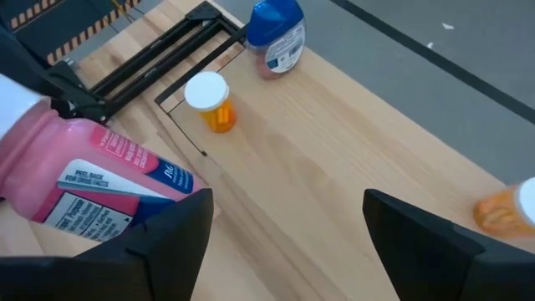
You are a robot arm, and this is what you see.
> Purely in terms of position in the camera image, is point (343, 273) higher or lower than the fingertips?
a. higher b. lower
b.
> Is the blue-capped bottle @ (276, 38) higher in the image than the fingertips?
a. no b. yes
b.
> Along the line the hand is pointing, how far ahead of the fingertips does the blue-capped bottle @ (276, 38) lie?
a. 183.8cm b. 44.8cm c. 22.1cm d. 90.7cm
c.
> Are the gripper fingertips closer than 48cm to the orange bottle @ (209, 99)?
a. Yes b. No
a.
